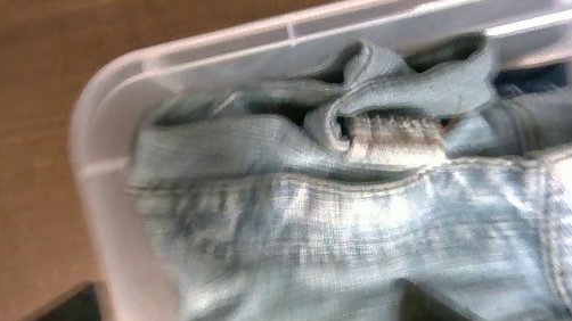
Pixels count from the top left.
fingertip-to-garment located at (313, 196) lateral offset ... Right by 2.3 centimetres
fingers to the garment located at (313, 196) forward along the approach axis ... 4.4 centimetres
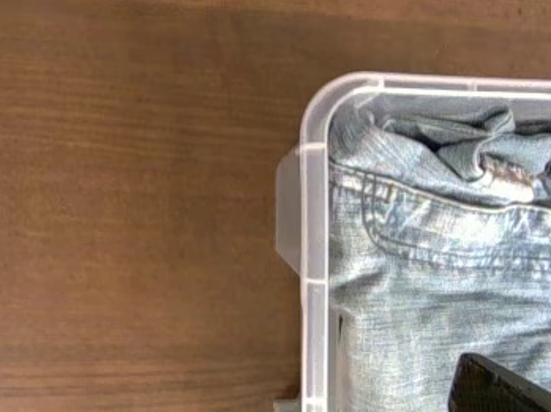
fingertip-to-garment located at (491, 254) lateral offset ... Right by 14.9 centimetres
fingers to the garment located at (491, 254) forward along the approach axis ... 15.5 centimetres
